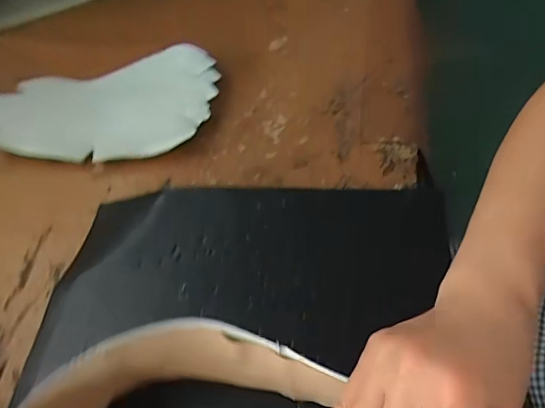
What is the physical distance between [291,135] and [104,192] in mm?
192

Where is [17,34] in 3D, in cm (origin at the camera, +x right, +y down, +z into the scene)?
(-30.2, -20.4, 60.6)

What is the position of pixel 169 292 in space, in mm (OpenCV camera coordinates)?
(-78, 70, 364)

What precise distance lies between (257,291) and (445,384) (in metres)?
0.19

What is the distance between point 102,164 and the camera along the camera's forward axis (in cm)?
48.4

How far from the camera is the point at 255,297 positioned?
1.144 ft

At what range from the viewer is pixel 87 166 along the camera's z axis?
0.49m

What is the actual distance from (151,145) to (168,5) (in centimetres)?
33.0

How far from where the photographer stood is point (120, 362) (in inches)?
11.37

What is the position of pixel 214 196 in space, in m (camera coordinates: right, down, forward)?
(-0.049, -0.006, 0.412)

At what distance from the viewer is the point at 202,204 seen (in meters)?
0.41

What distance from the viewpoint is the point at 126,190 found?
1.533 feet

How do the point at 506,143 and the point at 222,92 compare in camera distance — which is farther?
the point at 222,92

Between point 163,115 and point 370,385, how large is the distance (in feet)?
1.21

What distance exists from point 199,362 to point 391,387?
144 mm

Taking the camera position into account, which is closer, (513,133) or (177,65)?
(513,133)

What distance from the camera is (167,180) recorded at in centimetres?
46.5

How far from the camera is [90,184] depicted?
1.559 ft

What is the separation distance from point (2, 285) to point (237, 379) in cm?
23.7

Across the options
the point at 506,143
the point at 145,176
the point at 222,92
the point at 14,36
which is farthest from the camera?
the point at 14,36

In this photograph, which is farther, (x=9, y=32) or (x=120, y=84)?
(x=9, y=32)

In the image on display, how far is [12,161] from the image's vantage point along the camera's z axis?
0.49 m

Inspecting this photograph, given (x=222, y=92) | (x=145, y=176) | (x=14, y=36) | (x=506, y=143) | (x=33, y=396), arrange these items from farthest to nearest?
(x=14, y=36) → (x=222, y=92) → (x=145, y=176) → (x=506, y=143) → (x=33, y=396)
